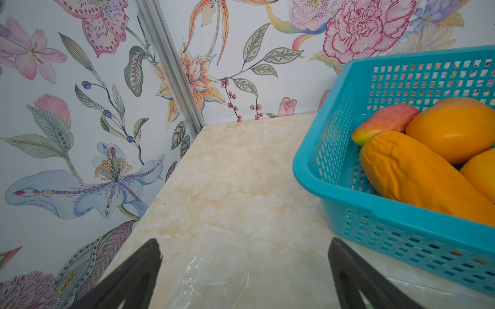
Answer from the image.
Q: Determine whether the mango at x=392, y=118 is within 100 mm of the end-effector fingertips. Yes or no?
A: no
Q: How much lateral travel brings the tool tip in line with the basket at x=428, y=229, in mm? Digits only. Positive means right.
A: +109
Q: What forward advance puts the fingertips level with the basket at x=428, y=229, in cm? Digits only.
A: 1.0
